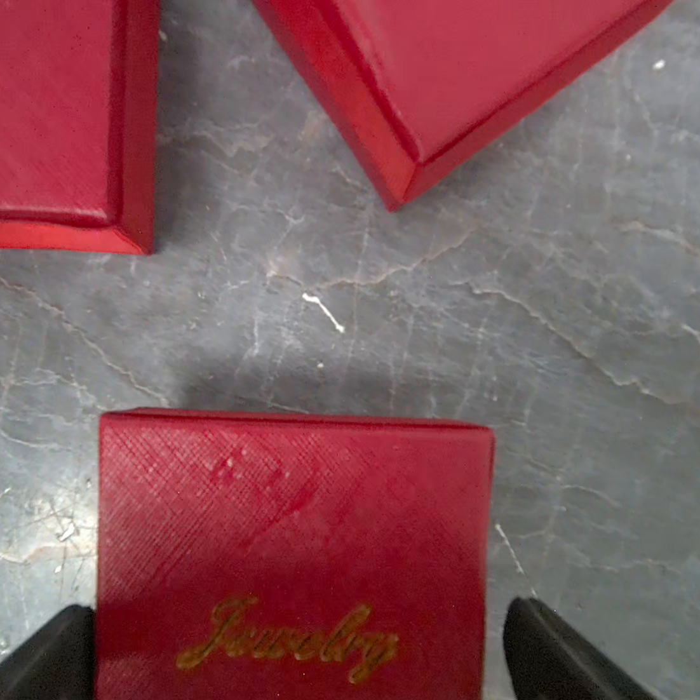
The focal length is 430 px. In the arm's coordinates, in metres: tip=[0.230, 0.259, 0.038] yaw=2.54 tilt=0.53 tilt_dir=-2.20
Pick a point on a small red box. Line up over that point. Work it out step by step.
Small red box: at (293, 501)
Spot straight below the gripper: (305, 622)
Error right in the picture ≈ -0.003 m
Error up in the picture ≈ 0.027 m
Picture right, in the arm's axes = (cos(yaw), sin(yaw)) = (cos(2.54), sin(2.54)) = (-0.824, 0.566)
Picture up, in the arm's axes = (-sin(yaw), cos(yaw)) = (-0.566, -0.824)
Move = error right * picture right + error up * picture up = -0.003 * (-0.824, 0.566) + 0.027 * (-0.566, -0.824) = (-0.013, -0.024) m
New position = tip + move = (0.230, 0.259) + (-0.013, -0.024) = (0.217, 0.235) m
Distance to move = sqrt((-0.013)^2 + (-0.024)^2) = 0.027 m
Lined up to begin with (within 0.02 m)? 0.027 >= 0.02, so no
